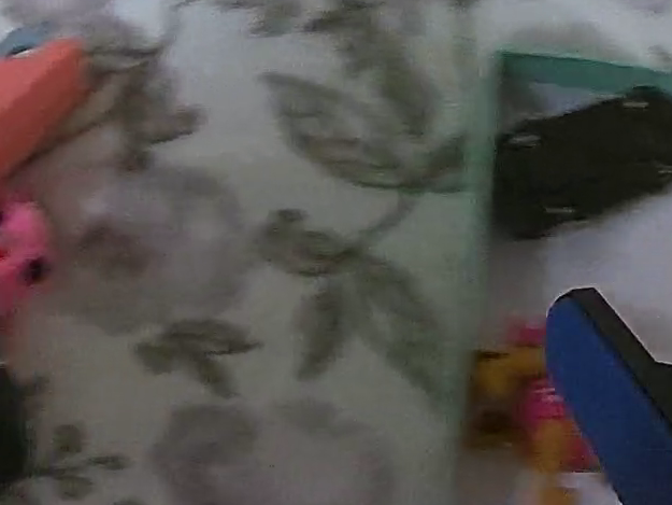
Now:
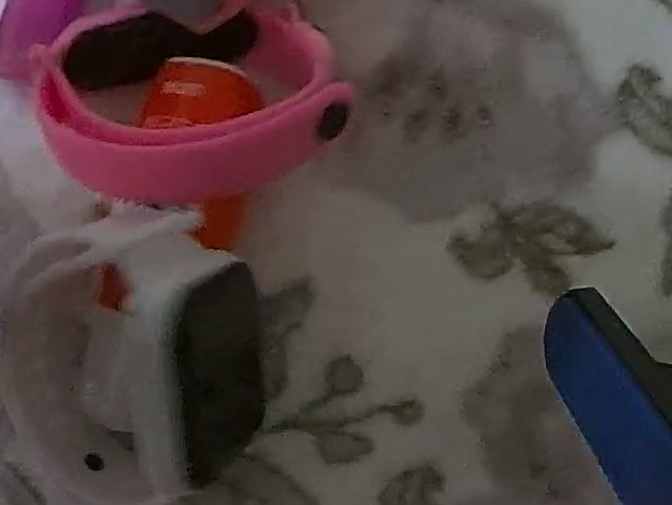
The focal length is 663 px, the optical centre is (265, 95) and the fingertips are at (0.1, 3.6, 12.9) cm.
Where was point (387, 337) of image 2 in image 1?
[96, 412]
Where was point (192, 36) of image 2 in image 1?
out of view
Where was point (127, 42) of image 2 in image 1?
out of view
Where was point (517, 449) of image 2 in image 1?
[195, 490]
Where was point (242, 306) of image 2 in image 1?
[0, 392]
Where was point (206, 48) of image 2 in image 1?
out of view
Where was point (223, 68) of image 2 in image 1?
out of view
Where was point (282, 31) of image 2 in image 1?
[12, 211]
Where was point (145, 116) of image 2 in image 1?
out of view
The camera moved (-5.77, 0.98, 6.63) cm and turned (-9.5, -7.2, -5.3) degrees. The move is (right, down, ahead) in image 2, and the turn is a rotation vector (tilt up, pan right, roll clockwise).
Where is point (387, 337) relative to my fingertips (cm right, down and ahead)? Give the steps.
In image 1: (96, 412)
Lens distortion: too large to triangulate
Depth by eye ≈ 12.4 cm
Right of the camera ≈ 2.4 cm
Down from the camera ≈ 4.8 cm
Offset = (right, down, depth) - fingertips = (2.4, 4.8, 12.4) - (0.1, 3.6, 12.9) = (2.3, 1.2, -0.5) cm
Between the fingers? maybe
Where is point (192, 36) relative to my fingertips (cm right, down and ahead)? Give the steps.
In image 1: out of view, so can't triangulate
Depth by eye ≈ 13.6 cm
Right of the camera = (x - centre x) · depth / focal length = (192 - 265) · 13.6 / 663 = -1.5 cm
Down from the camera = (y - centre y) · depth / focal length = (36 - 95) · 13.6 / 663 = -1.2 cm
Offset = (right, down, depth) - fingertips = (-1.5, -1.2, 13.6) - (0.1, 3.6, 12.9) = (-1.6, -4.8, 0.7) cm
Between the fingers? no
